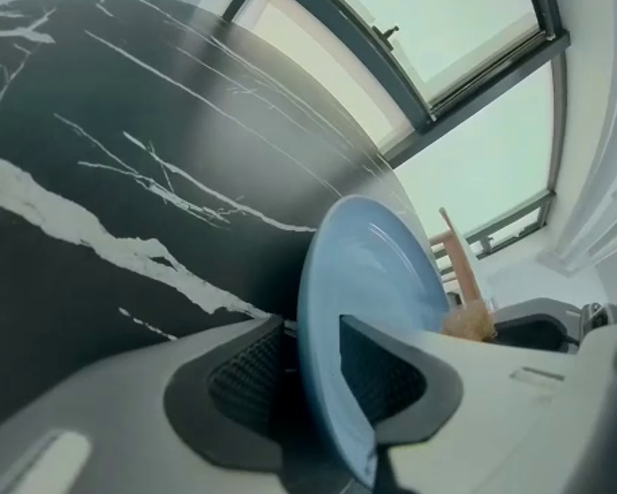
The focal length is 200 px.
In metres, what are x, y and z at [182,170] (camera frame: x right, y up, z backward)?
(-0.077, 0.045, -0.106)

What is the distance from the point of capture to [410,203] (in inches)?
18.48

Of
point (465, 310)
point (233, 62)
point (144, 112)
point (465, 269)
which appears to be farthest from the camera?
point (465, 269)

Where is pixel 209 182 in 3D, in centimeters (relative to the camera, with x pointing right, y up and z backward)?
(-6.3, 4.0, -11.7)

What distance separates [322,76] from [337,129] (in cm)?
53.0

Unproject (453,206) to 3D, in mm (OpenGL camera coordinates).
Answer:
(1155, 295, -1390)

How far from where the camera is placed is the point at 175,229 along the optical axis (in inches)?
3.69

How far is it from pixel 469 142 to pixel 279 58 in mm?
1130

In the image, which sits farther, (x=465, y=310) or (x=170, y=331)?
(x=465, y=310)

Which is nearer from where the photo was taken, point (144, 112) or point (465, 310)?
point (144, 112)

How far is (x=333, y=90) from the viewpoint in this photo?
0.68m

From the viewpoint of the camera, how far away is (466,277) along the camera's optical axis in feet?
2.57

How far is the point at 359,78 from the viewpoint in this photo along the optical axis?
0.63 meters

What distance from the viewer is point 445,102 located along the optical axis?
2.201ft

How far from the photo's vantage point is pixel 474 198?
1316 mm

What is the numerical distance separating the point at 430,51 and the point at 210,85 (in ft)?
3.10

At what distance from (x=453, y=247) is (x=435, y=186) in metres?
0.53

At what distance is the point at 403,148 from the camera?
848 mm

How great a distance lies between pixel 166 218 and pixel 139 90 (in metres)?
0.11

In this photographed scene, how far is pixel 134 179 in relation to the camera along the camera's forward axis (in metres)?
0.08

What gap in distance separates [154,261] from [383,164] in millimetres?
498

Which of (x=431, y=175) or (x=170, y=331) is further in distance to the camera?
(x=431, y=175)

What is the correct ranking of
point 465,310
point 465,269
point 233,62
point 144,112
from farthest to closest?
point 465,269 > point 233,62 > point 465,310 > point 144,112
